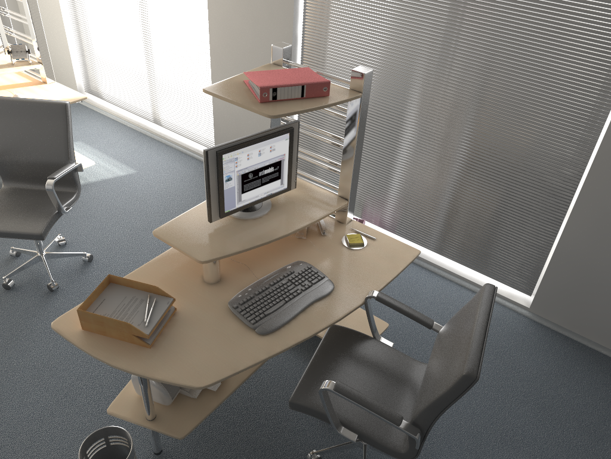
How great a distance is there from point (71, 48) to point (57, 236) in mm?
2576

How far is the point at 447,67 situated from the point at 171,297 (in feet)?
6.68

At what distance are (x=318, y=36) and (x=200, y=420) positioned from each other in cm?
248

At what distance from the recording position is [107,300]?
220 centimetres

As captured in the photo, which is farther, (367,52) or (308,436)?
(367,52)

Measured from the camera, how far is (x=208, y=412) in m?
2.40

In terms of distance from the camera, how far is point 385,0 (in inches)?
123

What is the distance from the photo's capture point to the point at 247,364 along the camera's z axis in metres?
2.06

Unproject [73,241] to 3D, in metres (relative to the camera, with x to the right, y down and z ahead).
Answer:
(-1.65, 0.08, 3.75)

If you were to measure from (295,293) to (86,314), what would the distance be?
2.84 feet

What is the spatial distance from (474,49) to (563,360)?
187 cm

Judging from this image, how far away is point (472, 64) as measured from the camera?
298 cm

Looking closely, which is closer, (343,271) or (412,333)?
(343,271)

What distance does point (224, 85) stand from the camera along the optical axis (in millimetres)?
2384

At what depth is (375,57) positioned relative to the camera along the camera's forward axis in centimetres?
333

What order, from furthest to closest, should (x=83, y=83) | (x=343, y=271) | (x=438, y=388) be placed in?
(x=83, y=83), (x=343, y=271), (x=438, y=388)

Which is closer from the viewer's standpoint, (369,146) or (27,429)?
(27,429)

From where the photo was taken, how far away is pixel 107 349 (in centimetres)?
208

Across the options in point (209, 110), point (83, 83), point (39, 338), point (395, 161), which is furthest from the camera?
point (83, 83)

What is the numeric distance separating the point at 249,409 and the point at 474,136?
2.02 meters

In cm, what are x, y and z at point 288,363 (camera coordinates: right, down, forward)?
(-10, 76, 299)

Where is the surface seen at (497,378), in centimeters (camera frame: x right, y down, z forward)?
(109, 84, 300)

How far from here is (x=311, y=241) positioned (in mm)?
2710
